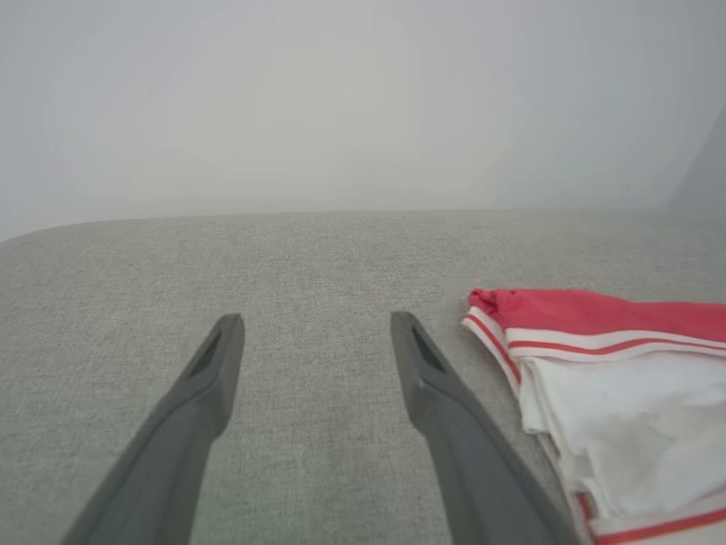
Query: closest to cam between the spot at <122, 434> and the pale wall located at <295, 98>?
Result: The spot at <122, 434> is closer to the camera.
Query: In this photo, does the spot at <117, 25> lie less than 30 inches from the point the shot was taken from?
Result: Yes.
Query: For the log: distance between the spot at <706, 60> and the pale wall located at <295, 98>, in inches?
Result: Roughly 23.8 inches in a straight line.
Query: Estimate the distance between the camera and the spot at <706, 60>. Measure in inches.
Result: 22.0 inches or so.
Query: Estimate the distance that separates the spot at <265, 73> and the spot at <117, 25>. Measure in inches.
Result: Best guess: 7.3 inches.
